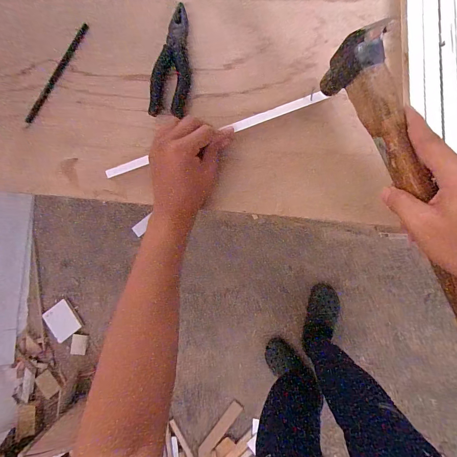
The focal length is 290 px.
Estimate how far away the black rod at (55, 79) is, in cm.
39.9
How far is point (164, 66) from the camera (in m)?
0.37
